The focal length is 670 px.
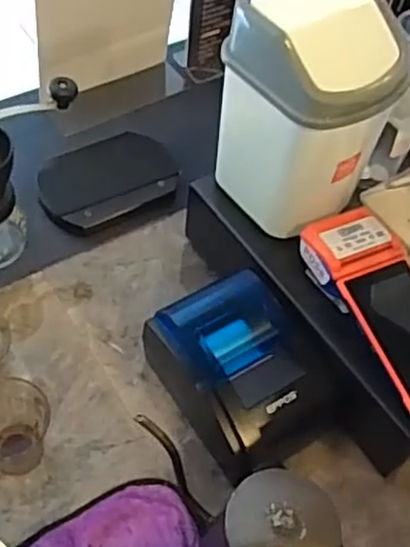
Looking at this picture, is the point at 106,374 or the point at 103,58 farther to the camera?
the point at 103,58

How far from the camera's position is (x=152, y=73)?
1019mm

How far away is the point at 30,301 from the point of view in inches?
30.25

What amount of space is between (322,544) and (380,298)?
36.9cm

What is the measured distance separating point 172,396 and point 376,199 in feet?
1.003

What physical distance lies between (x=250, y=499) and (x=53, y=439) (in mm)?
238

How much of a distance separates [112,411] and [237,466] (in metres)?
0.144

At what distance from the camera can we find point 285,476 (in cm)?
53.4

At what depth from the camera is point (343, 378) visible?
0.641 m

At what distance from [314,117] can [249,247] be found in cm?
17.3

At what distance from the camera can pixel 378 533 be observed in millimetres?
646

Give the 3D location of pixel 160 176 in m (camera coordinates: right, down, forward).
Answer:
(-0.058, -0.126, 0.874)

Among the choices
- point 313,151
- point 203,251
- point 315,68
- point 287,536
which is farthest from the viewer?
point 203,251

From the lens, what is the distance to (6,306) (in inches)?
29.82

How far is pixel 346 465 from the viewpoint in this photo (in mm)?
689

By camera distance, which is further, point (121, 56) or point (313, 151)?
point (121, 56)

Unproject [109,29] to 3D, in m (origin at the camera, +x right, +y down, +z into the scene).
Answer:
(-0.130, -0.328, 0.906)

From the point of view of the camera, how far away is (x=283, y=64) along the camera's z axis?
0.569 m

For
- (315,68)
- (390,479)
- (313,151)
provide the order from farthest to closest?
(390,479) > (313,151) > (315,68)

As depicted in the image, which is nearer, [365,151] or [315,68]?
[315,68]

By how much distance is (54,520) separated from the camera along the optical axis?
63.0cm

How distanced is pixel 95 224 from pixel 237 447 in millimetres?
332

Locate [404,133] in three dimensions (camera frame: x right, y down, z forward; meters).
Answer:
(0.206, -0.145, 0.710)
